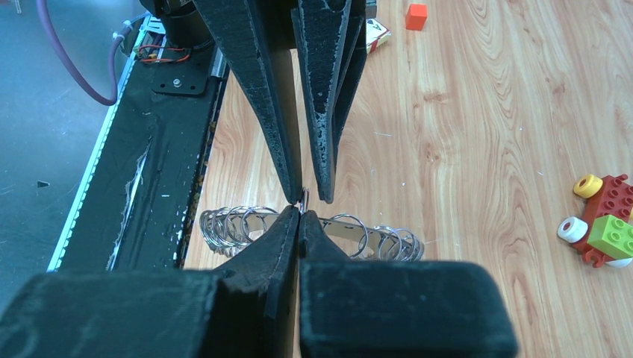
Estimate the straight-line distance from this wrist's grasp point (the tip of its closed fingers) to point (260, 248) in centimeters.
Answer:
5.5

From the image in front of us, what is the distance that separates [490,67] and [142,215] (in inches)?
19.74

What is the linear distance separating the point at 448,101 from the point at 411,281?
45.0cm

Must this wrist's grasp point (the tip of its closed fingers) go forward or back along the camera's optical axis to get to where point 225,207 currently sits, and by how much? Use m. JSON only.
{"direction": "forward", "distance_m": 0.212}

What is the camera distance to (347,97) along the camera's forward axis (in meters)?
0.151

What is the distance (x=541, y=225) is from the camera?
0.367m

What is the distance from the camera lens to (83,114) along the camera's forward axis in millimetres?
404

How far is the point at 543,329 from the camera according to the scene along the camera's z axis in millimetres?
323

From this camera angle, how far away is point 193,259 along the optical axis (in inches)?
13.43

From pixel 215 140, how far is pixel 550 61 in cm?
49.2

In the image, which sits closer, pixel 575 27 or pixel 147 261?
pixel 147 261

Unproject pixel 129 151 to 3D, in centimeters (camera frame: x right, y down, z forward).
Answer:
(-22.2, -3.2, 38.4)

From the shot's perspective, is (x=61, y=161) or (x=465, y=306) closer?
(x=465, y=306)

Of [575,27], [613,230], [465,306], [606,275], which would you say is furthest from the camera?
[575,27]

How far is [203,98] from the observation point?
1.377 ft

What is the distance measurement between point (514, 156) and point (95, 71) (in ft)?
1.846

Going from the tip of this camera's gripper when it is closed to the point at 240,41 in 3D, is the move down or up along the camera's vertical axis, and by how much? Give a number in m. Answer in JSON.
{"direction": "up", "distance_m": 0.062}

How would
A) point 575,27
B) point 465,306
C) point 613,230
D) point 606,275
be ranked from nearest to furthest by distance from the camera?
1. point 465,306
2. point 613,230
3. point 606,275
4. point 575,27

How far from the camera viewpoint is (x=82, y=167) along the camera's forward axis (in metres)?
0.375

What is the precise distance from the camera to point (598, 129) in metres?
0.422

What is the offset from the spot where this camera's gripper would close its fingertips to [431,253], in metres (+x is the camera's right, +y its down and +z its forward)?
(0.136, 0.066, 0.201)

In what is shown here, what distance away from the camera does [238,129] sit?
0.404 m

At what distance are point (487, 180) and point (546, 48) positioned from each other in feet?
0.842

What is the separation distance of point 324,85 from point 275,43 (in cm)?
2.7

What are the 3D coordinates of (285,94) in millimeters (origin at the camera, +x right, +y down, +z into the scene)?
(-11, -33, 126)

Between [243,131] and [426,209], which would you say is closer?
[426,209]

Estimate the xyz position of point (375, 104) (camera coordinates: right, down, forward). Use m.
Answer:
(0.082, -0.098, 0.427)
